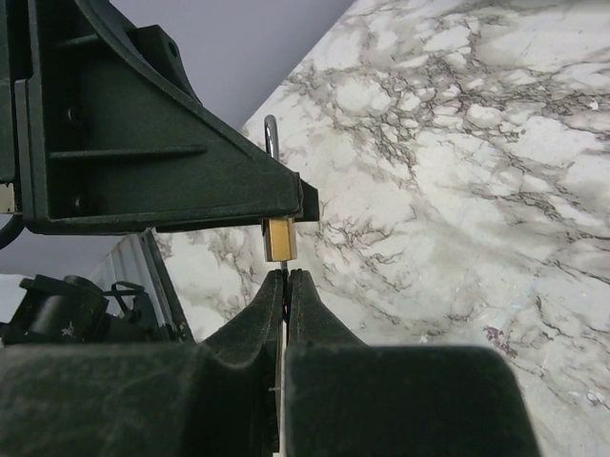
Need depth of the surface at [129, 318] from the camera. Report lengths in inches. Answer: Close to 19.6 inches.
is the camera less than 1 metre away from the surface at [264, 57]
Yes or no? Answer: yes
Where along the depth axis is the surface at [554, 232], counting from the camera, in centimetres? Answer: It's roughly 25.5 centimetres from the lens.
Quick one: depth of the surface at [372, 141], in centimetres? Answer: The surface at [372, 141] sits about 41.7 centimetres away.
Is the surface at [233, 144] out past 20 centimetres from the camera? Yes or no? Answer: no
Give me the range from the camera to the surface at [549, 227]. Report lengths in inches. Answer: Somewhere near 10.2 inches.
